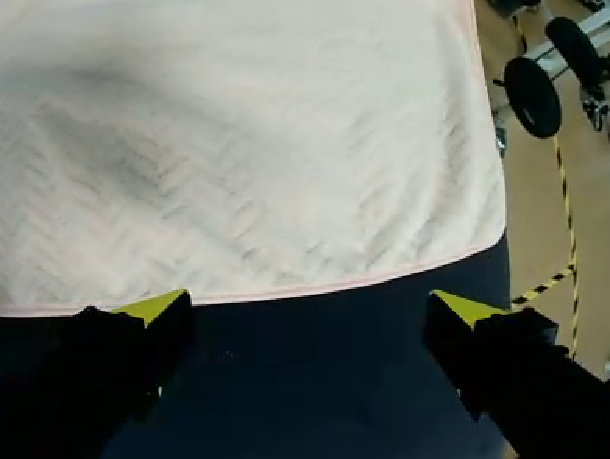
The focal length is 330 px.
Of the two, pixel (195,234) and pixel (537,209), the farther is pixel (537,209).
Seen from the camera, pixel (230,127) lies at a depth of 24.4 cm.
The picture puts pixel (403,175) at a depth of 27.3 cm.
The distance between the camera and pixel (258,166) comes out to 24.7 cm.
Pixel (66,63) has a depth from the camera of 21.4 cm.
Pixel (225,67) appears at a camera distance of 24.6 cm.
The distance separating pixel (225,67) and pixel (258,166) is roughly 9.1 cm.
